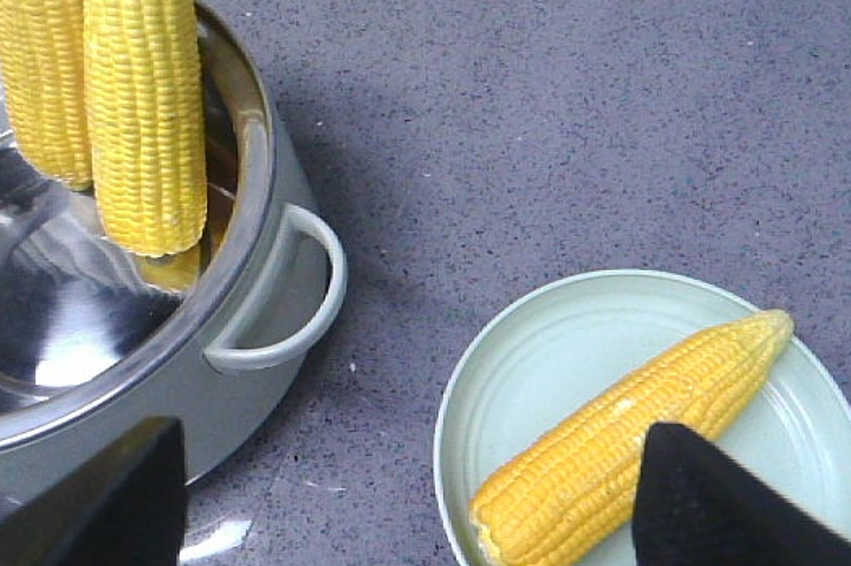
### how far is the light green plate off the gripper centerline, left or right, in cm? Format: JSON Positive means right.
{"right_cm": 8}

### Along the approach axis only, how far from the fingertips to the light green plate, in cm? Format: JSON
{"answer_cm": 27}

